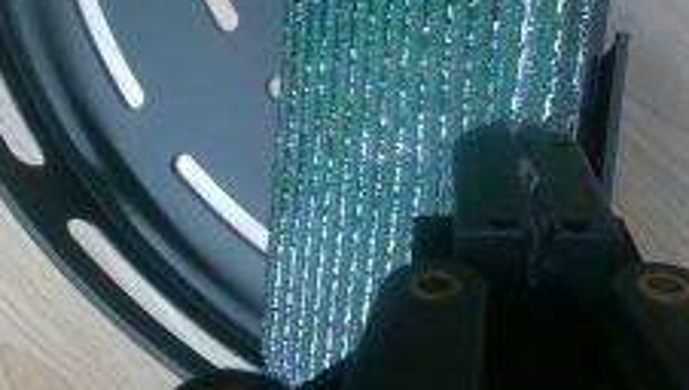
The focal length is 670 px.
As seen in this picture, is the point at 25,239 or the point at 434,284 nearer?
the point at 434,284

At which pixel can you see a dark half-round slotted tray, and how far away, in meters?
[28,13], 0.232 meters

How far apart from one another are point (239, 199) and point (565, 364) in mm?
154

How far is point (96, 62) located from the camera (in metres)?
0.23

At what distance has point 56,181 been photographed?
21.7cm

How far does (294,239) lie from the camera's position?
0.572ft

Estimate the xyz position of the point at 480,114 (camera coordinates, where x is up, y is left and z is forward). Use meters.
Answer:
(0.015, -0.025, 0.120)

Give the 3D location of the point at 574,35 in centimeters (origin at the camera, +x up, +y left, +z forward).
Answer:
(2.6, -3.8, 10.3)

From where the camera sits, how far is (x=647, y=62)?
7.38 inches

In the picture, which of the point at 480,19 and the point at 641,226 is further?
the point at 641,226

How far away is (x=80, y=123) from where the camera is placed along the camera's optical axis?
9.03 inches

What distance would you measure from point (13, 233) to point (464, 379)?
0.22 m

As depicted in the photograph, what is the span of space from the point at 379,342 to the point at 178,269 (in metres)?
0.17

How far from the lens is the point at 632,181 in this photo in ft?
0.63

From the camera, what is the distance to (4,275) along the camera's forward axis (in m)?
0.24

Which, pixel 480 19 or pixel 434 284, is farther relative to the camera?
pixel 480 19

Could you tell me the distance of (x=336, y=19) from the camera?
6.14 inches

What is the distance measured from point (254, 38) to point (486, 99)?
0.12 metres
